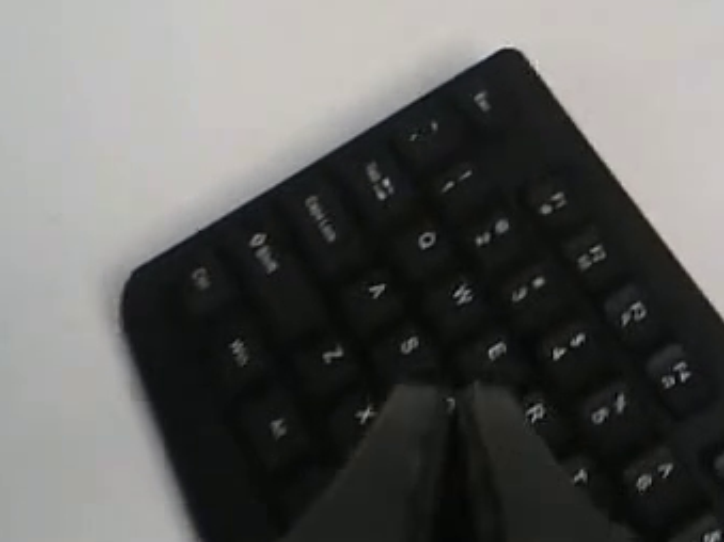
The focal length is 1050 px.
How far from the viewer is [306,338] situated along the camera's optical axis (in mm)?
291

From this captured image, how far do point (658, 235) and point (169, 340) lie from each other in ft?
0.458

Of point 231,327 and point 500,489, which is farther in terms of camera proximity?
point 231,327

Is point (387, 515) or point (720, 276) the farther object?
point (720, 276)

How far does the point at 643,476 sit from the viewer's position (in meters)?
0.261

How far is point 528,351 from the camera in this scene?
0.913 ft

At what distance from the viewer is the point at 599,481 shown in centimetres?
26.2

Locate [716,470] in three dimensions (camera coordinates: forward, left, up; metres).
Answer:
(0.259, -0.088, -0.049)

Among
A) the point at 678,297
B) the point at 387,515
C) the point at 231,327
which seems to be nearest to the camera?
the point at 387,515

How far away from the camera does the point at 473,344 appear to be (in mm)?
281

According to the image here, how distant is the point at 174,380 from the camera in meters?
0.299

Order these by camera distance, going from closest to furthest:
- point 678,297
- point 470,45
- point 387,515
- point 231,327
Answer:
point 387,515 → point 678,297 → point 231,327 → point 470,45

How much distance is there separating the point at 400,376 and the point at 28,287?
0.406 feet

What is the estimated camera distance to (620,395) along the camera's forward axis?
26.9 centimetres

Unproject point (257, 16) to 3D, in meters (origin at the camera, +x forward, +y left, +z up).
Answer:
(0.351, 0.035, 0.085)

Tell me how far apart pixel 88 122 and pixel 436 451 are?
27.4 cm

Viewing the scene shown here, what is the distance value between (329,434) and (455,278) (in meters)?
0.054

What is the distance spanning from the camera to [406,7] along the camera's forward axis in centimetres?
34.3

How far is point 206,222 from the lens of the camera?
32.7cm

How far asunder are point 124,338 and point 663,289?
15.6cm

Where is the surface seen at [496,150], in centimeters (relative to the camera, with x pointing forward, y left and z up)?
(30.1, -3.9, 3.5)

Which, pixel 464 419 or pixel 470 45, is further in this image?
pixel 470 45

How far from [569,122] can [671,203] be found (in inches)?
1.52
